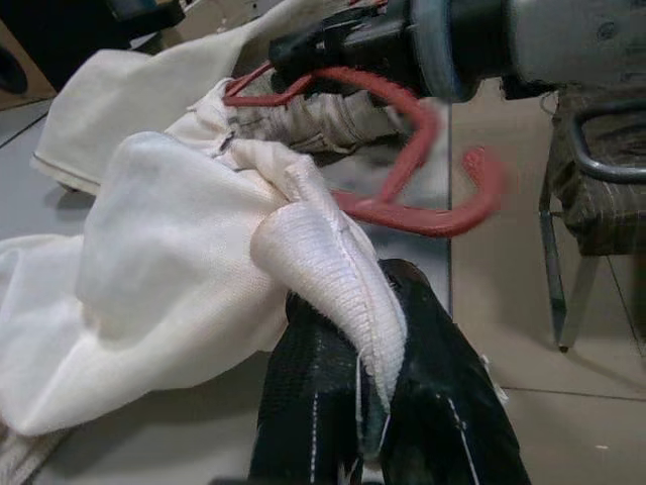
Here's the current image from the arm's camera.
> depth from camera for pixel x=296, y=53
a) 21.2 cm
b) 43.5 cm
a
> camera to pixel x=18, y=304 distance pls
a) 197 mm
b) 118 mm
a
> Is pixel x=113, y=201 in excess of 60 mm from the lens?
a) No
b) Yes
b
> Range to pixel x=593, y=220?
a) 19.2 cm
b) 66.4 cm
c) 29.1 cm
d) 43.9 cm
b
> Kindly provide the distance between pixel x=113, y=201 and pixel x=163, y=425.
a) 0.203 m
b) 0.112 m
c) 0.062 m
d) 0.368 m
b
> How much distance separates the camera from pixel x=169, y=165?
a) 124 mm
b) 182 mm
a
